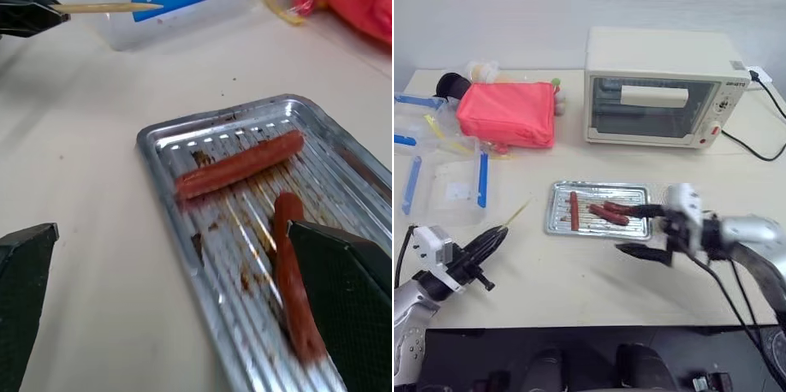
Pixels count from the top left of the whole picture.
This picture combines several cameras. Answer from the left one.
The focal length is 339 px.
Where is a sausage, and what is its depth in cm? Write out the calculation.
Position in the image: (237, 163)
Opposite edges: (234, 154), (244, 178)
Apparent span = sqrt((244 - 234)**2 + (178 - 154)**2) = 26 px
True span ~ 1.7 cm
Depth = focal length * true span / apparent span = 339 * 1.7 / 26 = 22.2 cm
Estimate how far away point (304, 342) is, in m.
0.149
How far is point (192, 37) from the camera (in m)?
0.355
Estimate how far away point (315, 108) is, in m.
0.250
